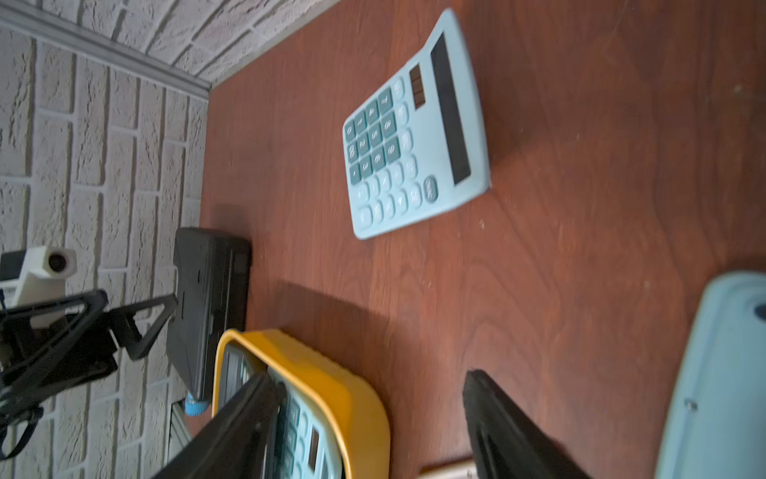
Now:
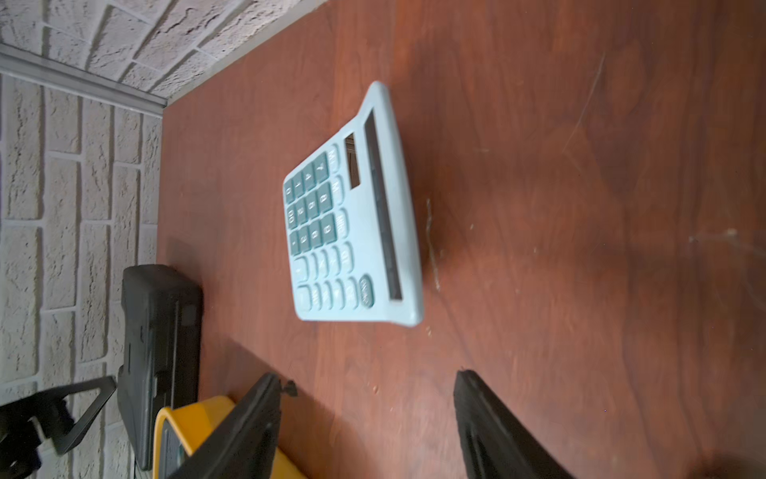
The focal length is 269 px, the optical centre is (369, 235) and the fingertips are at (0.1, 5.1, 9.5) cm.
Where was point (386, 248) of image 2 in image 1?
[452, 145]
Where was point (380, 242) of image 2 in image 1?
[446, 141]
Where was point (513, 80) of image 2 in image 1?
[558, 6]
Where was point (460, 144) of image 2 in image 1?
[511, 66]
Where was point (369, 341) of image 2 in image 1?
[424, 245]
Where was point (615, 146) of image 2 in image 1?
[645, 42]
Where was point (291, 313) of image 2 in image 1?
[347, 238]
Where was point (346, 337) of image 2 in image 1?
[401, 247]
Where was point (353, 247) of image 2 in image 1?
[417, 157]
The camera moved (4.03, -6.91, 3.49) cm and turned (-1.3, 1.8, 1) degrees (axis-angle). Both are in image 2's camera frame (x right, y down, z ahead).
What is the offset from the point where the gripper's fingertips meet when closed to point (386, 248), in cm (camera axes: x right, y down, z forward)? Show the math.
Same point in image 1: (452, 145)
Lens distortion: small
With the camera's turn undone = (452, 145) rotated by (1.3, -1.8, -1) degrees = (442, 138)
Shift in y = 138 − 248 = -110 px
Pixels from centre = 138 − 235 = -97 px
Depth = (focal length × move down − pixels from centre × move ahead) / shift = (269 × (-6.91) − (-97) × 3.49) / (-110) = (-1858.79 − (-338.53)) / (-110) = -1520.26 / (-110) = 13.8 cm
Right of the camera = (x − centre x) × depth / focal length = (386 − 369) × 13.8 / 269 = 0.9 cm
Down from the camera = (y − centre y) × depth / focal length = (248 − 235) × 13.8 / 269 = 0.7 cm
Offset = (right, down, depth) − fingertips = (0.9, 0.7, 13.8) − (0.1, 5.1, 9.5) = (0.8, -4.4, 4.3) cm
Between the fingers? no
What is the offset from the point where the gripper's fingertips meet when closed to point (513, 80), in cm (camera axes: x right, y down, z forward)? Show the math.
Same point in image 1: (558, 6)
Lens distortion: small, but non-square pixels can throw off triangulation
Depth by eye ≈ 14.0 cm
Right of the camera ≈ 7.5 cm
Down from the camera ≈ -7.5 cm
Offset = (right, down, depth) − fingertips = (7.5, -7.5, 14.0) − (0.1, 5.1, 9.5) = (7.4, -12.6, 4.5) cm
Between the fingers? no
